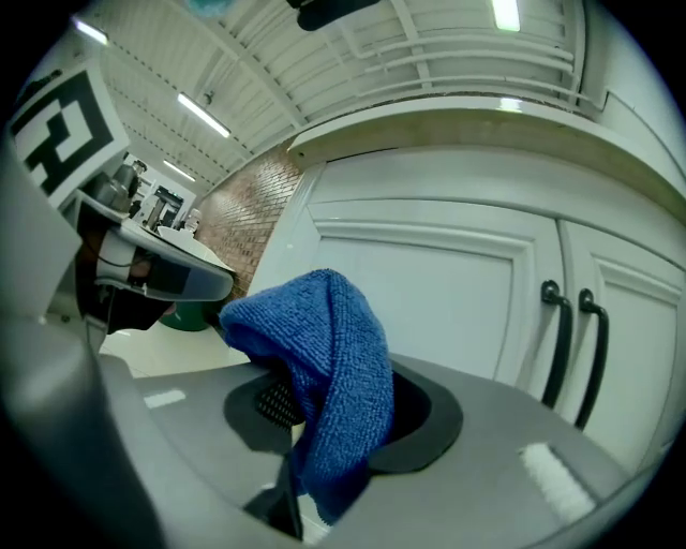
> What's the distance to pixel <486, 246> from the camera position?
around 10.5 cm
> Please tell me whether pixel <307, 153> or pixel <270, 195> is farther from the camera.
pixel <270, 195>
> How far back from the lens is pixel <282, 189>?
around 130.0 cm
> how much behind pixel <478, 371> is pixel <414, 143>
around 7.7 cm
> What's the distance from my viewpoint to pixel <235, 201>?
around 197.7 cm
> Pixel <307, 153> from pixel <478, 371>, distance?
around 34.4 cm
